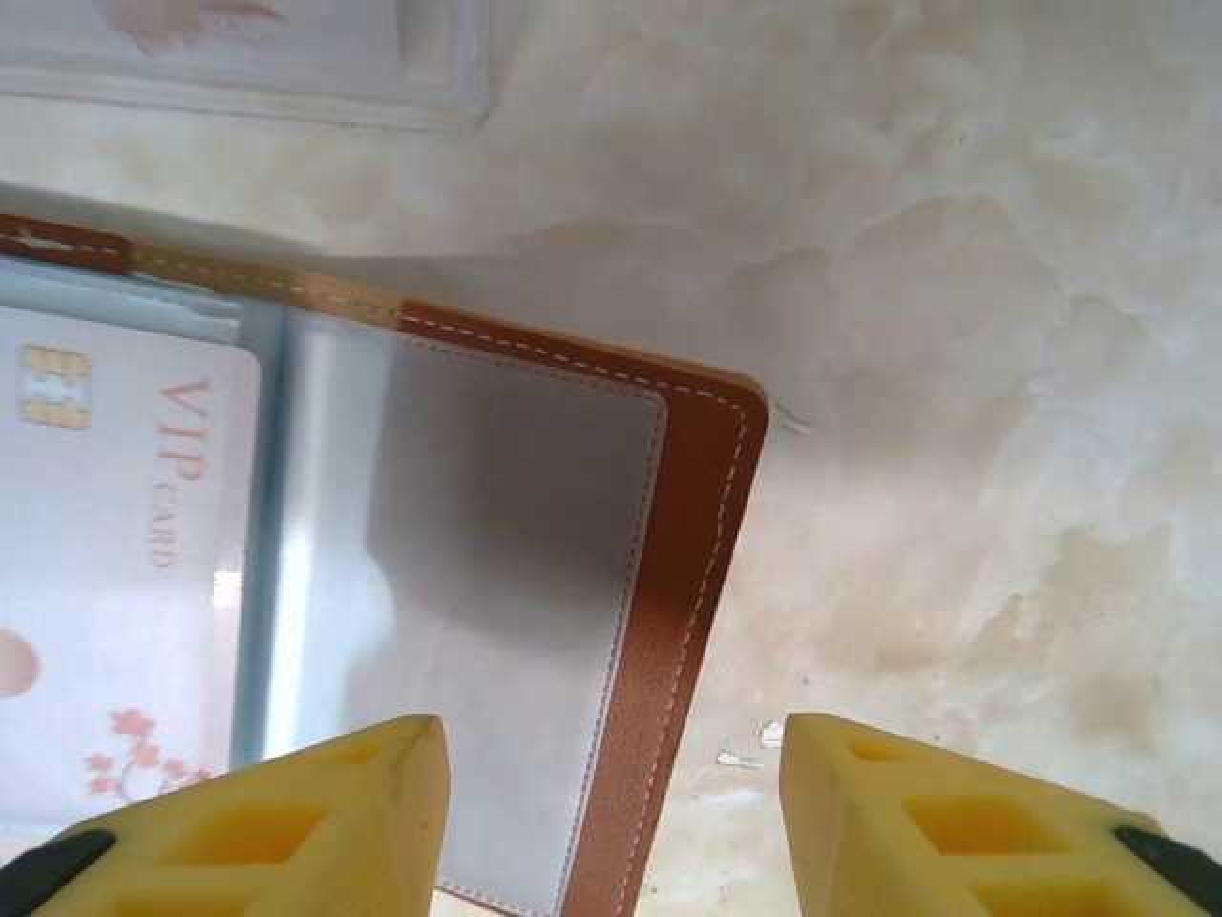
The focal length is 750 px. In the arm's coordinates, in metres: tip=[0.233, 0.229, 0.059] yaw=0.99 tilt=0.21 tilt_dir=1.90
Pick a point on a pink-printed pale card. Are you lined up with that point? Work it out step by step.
Pink-printed pale card: pixel (125, 425)
Where the gripper would land: (583, 604)
Error right in the image ≈ -0.068 m
Error up in the image ≈ 0.036 m
Image right, in the arm's axes = (cos(yaw), sin(yaw)) = (cos(0.99), sin(0.99)) = (0.549, 0.836)
Image up, in the arm's axes = (-sin(yaw), cos(yaw)) = (-0.836, 0.549)
Move = error right * image right + error up * image up = -0.068 * (0.549, 0.836) + 0.036 * (-0.836, 0.549) = (-0.067, -0.037) m
Target = tip + move = (0.233, 0.229) + (-0.067, -0.037) = (0.166, 0.192) m
Length of the move = sqrt((-0.067)^2 + (-0.037)^2) = 0.077 m
Lined up (within 0.02 m)? 0.077 >= 0.02, so no
